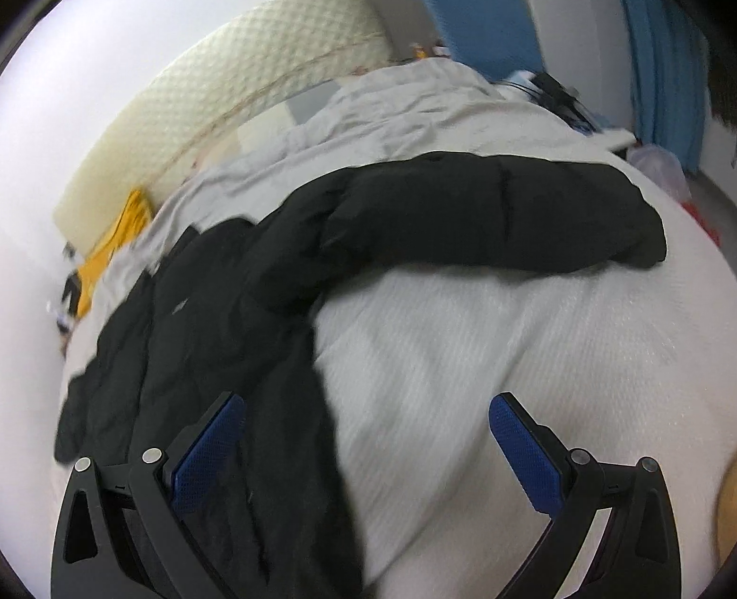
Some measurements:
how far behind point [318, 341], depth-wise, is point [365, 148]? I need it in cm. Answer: 19.1 centimeters
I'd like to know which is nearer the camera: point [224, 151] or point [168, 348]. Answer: Point [168, 348]
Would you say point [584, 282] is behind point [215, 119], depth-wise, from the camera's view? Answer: No
